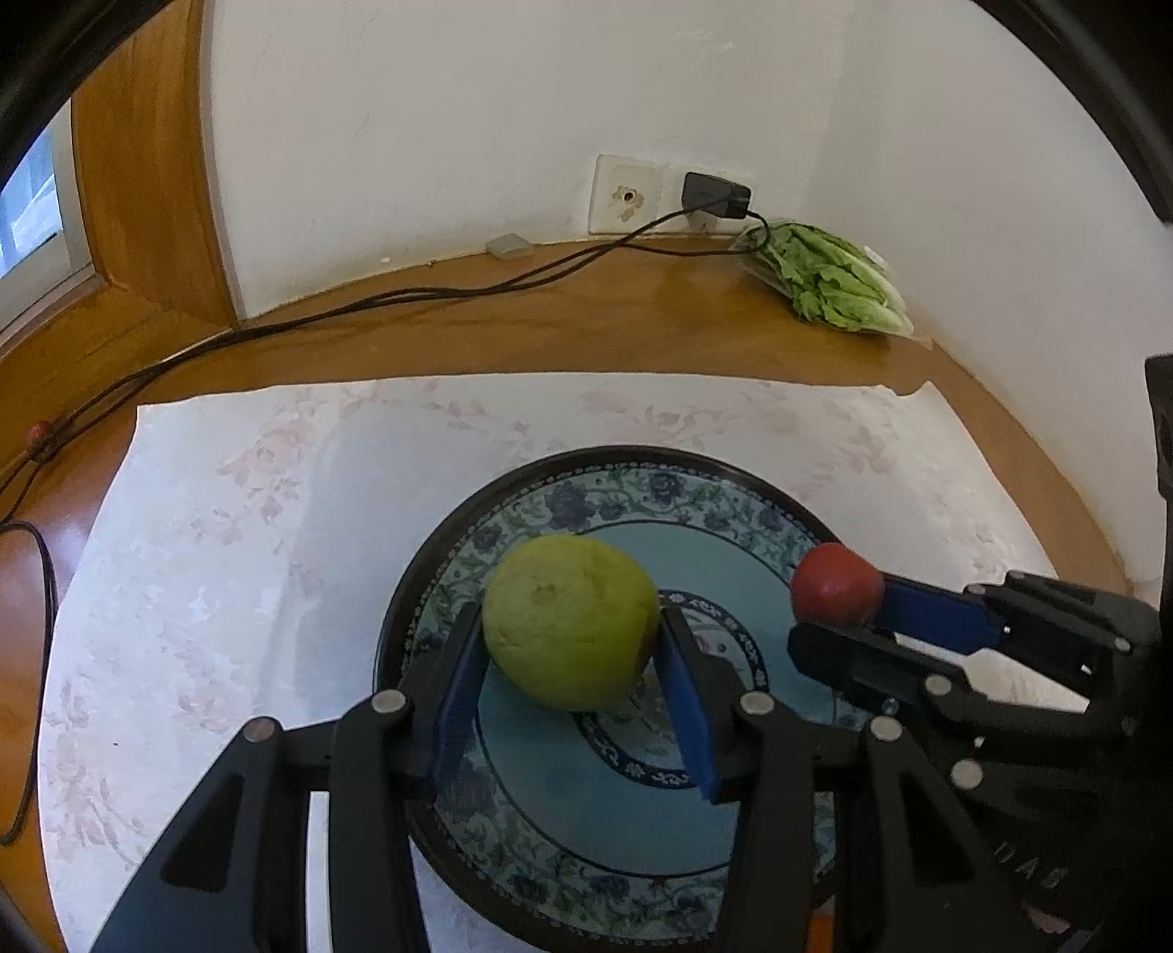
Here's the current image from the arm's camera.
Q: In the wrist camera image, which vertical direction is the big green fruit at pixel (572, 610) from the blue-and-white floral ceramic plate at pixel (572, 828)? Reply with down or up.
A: up
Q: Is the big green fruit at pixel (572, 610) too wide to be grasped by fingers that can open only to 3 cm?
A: Yep.
